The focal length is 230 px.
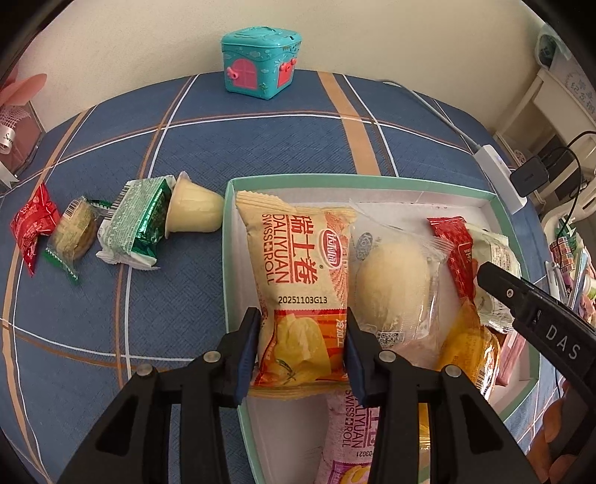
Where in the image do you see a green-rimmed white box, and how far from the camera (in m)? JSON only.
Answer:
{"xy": [358, 180], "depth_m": 0.158}

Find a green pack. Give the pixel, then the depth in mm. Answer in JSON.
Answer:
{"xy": [136, 223], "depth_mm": 117}

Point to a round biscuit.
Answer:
[76,229]

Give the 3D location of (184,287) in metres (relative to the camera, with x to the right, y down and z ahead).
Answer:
(-0.076, 0.021, 0.140)

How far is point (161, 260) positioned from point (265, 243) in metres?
0.096

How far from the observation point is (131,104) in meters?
0.210

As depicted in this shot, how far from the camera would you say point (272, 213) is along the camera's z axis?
0.344ft

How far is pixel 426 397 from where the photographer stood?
61mm

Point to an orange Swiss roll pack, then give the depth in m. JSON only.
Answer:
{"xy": [298, 276], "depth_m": 0.093}

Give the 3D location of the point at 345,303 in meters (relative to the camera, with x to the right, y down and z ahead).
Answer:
(0.021, 0.021, 0.097)

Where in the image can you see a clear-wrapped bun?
[391,283]

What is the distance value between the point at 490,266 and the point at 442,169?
0.528ft

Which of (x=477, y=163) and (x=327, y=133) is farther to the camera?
(x=477, y=163)

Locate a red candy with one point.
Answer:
(34, 223)

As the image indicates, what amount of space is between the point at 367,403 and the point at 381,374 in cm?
1.2

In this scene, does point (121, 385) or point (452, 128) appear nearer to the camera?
point (121, 385)

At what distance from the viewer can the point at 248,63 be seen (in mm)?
182

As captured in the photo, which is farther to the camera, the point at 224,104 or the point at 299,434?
the point at 224,104

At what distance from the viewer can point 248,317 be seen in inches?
3.96

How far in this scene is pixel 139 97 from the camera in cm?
21.7

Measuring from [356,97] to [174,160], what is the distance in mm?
246

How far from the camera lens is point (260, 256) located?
0.319 ft

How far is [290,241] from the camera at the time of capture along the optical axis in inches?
3.87
